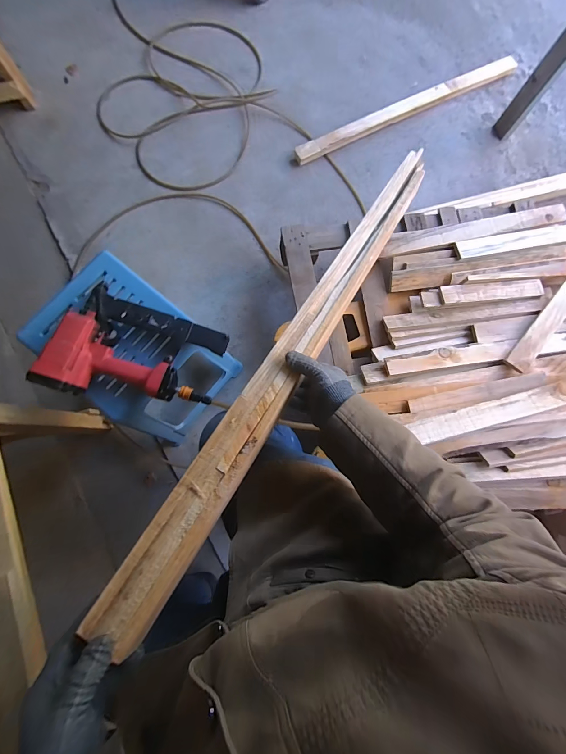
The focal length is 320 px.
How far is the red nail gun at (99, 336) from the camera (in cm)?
66.2
